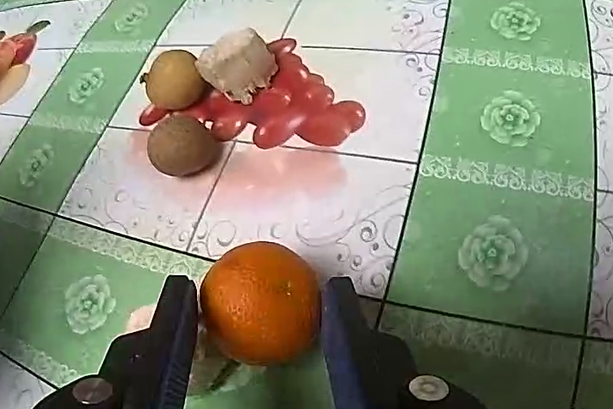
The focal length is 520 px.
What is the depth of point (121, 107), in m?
0.230
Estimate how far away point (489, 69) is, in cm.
17.3
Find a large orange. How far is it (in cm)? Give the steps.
Location: (257, 298)
Endpoints: (260, 241), (260, 364)
Size in the image = 364 - 241 = 123 px
True size ≈ 2.9 cm
Depth = focal length * true size / size in the image = 520 * 2.9 / 123 = 12.3 cm
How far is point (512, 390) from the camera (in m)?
0.112
